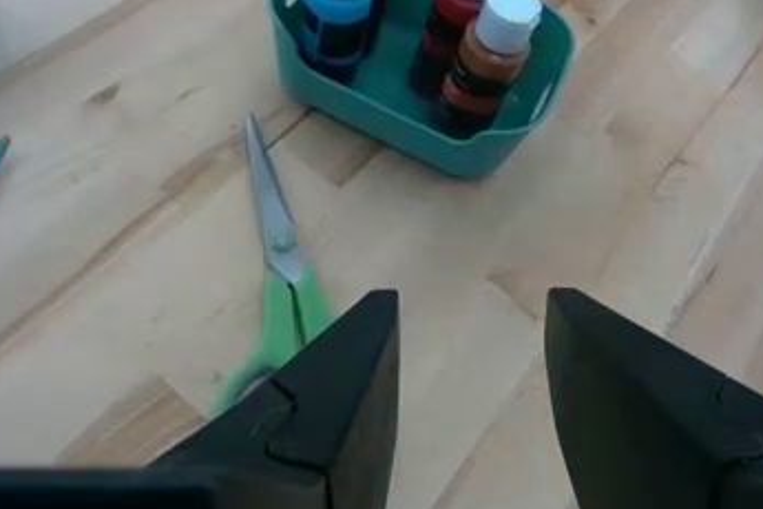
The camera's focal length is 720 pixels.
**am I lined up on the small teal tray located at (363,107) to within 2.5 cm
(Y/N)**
N

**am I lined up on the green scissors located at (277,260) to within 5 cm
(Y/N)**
N

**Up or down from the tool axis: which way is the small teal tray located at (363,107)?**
The gripper should go down.

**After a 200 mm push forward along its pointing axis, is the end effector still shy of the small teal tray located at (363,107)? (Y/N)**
Y

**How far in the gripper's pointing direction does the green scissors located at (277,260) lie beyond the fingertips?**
That'd be 21.6 cm.

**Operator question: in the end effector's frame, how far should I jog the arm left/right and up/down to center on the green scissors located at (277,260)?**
Move the gripper 7.5 cm left and 9.4 cm down.

